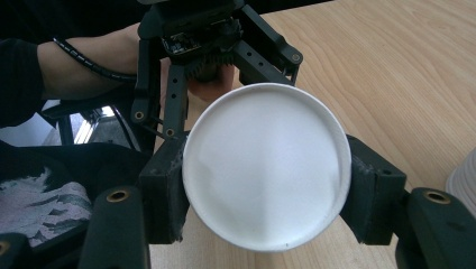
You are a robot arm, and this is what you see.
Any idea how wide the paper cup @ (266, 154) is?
~0.054 m.

